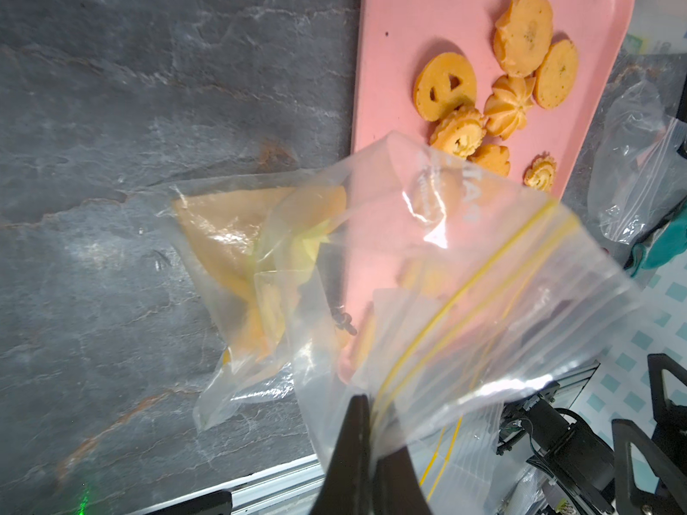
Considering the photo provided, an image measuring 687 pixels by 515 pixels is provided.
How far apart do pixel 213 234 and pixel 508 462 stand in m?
0.81

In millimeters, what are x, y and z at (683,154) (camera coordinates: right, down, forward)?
(431, -122, 323)

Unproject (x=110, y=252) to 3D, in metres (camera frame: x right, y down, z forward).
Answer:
(-0.108, -0.002, 0.145)

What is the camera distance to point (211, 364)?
0.643 ft

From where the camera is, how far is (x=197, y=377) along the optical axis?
19.6 cm

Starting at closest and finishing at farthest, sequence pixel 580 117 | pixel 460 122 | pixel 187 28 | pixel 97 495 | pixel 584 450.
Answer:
1. pixel 187 28
2. pixel 460 122
3. pixel 97 495
4. pixel 580 117
5. pixel 584 450

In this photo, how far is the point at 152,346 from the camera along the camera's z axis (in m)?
0.17

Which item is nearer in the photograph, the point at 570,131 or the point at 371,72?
the point at 371,72

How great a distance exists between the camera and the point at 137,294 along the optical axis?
0.518 ft

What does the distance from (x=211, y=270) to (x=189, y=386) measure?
80 mm

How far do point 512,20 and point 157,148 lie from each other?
196 mm

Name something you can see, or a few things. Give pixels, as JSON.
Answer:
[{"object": "bag", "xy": [443, 277]}]

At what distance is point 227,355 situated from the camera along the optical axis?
0.20m

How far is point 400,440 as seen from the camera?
0.07 metres

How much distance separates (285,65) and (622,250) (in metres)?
0.55

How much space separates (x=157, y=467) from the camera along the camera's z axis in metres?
0.22

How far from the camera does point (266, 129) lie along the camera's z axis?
14.6 cm

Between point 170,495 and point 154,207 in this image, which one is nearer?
point 154,207
